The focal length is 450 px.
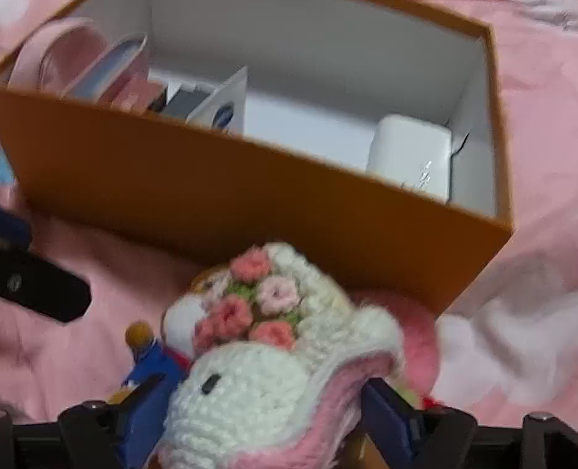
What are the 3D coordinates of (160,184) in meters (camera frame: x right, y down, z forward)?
(-0.069, -0.028, 0.244)

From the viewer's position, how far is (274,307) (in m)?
0.15

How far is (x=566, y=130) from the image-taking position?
1.134 ft

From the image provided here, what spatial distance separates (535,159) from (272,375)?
0.30 meters

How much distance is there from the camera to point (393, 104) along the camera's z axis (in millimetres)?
406

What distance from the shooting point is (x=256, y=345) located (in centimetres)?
13.5

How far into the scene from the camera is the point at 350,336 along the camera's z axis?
0.14m

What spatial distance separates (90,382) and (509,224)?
0.750 feet

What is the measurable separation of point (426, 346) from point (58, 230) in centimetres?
24.9

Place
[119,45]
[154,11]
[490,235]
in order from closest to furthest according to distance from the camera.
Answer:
1. [490,235]
2. [119,45]
3. [154,11]

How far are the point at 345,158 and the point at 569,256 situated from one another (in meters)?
0.19

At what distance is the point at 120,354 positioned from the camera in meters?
0.24

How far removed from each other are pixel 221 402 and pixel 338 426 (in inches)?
1.27

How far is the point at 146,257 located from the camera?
0.948 ft

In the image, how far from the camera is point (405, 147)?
34.2cm

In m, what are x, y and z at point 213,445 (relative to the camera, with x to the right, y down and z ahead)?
(-0.019, 0.054, 0.109)

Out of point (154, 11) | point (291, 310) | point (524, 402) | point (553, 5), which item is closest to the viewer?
point (291, 310)

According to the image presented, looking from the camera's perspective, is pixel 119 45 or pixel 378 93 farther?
pixel 378 93

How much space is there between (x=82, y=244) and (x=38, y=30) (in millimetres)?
149

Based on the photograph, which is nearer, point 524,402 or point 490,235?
point 490,235

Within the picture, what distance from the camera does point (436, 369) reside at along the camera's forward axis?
241mm

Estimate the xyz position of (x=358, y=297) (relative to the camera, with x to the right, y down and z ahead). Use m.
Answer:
(0.039, 0.035, 0.254)

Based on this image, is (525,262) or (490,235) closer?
(490,235)
